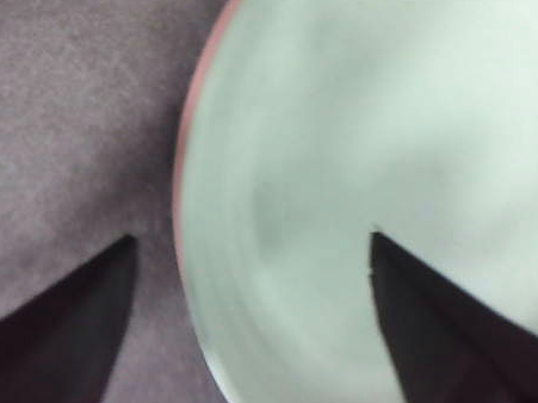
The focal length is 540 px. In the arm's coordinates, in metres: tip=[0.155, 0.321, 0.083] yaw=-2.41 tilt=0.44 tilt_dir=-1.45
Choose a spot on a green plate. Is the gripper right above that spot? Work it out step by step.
Green plate: pixel (412, 76)
Going straight down, the gripper lands at: (219, 218)
Gap right in the image ≈ 0.073 m
Gap up in the image ≈ 0.046 m
Image right, in the arm's axes = (cos(yaw), sin(yaw)) = (cos(-2.41), sin(-2.41)) = (-0.744, -0.668)
Image up, in the arm's axes = (-sin(yaw), cos(yaw)) = (0.668, -0.744)
Move = gap right * image right + gap up * image up = 0.073 * (-0.744, -0.668) + 0.046 * (0.668, -0.744) = (-0.024, -0.083) m
New position = tip + move = (0.155, 0.321) + (-0.024, -0.083) = (0.131, 0.238) m
Distance to move = sqrt((-0.024)^2 + (-0.083)^2) = 0.086 m
Lined up (within 0.02 m)? 0.086 >= 0.02, so no
